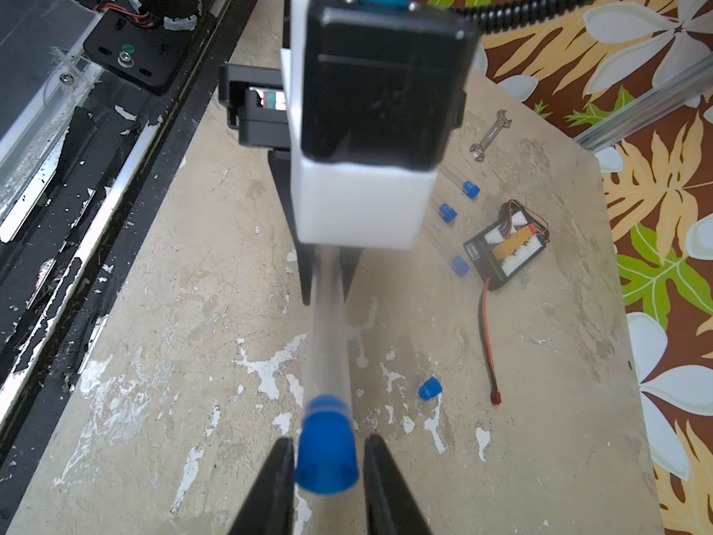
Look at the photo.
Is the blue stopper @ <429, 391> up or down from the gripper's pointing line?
down
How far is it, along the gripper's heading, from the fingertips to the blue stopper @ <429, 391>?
0.192 metres
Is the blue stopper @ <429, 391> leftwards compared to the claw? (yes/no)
no
